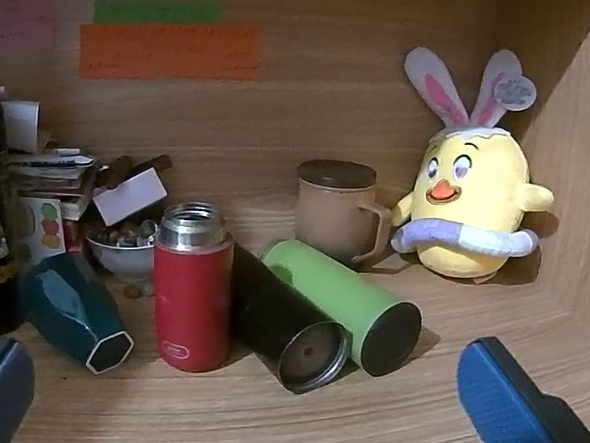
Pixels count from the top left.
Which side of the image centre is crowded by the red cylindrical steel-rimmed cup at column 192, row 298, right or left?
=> left
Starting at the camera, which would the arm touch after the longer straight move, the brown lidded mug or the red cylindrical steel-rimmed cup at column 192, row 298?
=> the brown lidded mug
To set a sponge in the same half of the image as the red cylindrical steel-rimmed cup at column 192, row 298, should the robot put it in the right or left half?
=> left
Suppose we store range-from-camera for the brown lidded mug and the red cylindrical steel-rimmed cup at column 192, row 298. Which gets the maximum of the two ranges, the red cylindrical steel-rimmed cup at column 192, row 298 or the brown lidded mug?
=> the brown lidded mug
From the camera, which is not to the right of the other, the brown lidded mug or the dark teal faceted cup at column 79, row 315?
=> the dark teal faceted cup
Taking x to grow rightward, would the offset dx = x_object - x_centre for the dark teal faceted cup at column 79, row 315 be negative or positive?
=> negative
